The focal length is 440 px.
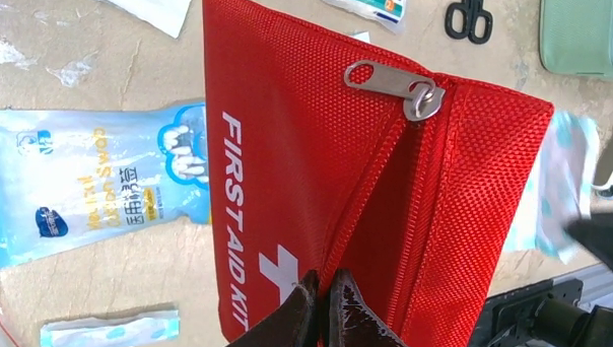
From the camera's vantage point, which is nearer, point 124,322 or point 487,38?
point 124,322

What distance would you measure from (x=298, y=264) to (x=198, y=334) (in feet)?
0.770

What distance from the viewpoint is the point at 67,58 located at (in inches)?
11.20

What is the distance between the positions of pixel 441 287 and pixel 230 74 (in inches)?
4.32

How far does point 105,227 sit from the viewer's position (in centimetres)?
30.0

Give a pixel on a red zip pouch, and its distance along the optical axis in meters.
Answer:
[323, 169], 0.142 meters

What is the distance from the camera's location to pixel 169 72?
31.2 cm

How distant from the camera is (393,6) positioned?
0.370m

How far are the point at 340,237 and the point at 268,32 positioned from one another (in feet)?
0.240

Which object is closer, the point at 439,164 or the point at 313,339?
the point at 313,339

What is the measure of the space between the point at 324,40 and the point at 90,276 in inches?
10.14

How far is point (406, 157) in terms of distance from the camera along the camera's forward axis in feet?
0.414

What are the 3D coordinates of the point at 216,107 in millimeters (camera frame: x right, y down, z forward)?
(-36, -27, 186)

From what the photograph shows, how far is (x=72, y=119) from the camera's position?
0.939 ft

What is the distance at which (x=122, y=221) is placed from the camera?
301 millimetres

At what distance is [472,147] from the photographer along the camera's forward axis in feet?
0.402

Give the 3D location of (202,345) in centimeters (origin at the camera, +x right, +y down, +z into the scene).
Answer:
(-8.5, 14.2, 35.9)

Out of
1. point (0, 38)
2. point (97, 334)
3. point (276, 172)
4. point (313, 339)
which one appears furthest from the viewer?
point (97, 334)
